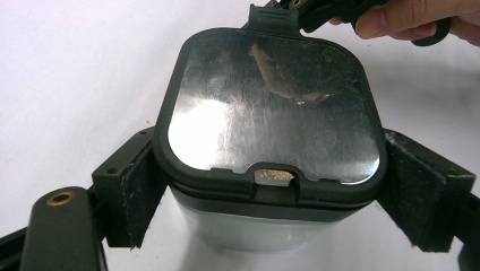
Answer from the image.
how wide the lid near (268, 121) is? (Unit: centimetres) 7.1 cm
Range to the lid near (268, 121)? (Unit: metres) 0.077 m
